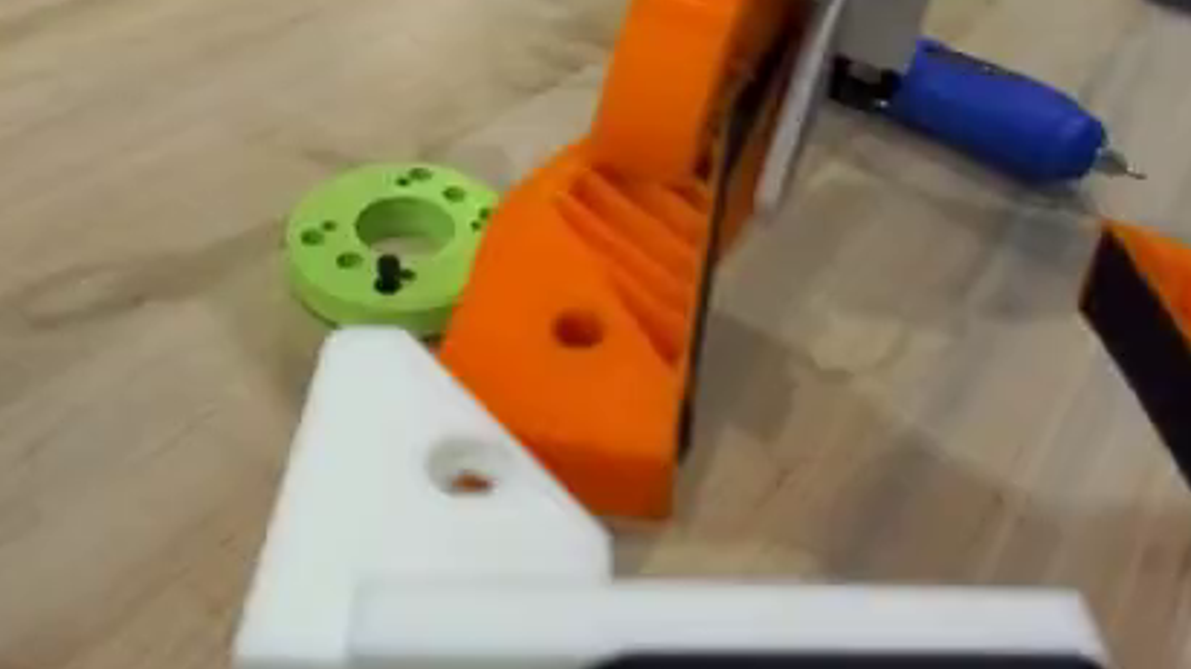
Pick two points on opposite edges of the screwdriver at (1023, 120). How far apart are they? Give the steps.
Physical size ~ 4.5 cm
Edges: (1001, 168), (1040, 84)
Apparent size = sqrt((1040 - 1001)**2 + (168 - 84)**2) = 93 px
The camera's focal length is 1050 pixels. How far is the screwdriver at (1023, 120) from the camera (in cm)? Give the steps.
Distance from the camera = focal length * physical size / apparent size = 1050 * 4.5 / 93 = 50.8 cm
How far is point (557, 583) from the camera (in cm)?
9.4
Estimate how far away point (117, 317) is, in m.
0.380
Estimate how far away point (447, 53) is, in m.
0.557
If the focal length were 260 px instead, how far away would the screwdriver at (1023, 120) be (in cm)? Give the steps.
Distance from the camera = focal length * physical size / apparent size = 260 * 4.5 / 93 = 12.6 cm
